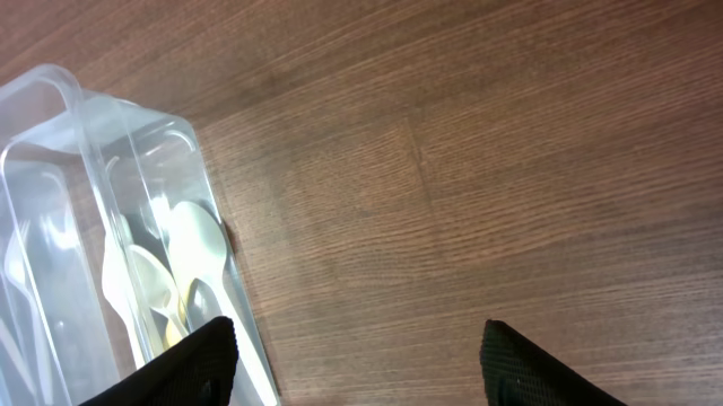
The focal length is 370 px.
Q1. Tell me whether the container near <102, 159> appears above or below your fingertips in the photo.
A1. above

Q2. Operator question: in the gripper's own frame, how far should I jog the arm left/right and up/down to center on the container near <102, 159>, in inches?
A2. left by 8.6 in, down by 0.9 in

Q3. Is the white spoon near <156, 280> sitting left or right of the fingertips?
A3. left

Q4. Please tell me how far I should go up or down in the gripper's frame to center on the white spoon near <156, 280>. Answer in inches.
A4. down by 4.1 in

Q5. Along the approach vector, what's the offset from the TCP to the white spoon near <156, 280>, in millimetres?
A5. 161 mm

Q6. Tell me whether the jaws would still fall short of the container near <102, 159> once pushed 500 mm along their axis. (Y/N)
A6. N

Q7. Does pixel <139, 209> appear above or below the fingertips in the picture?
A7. above

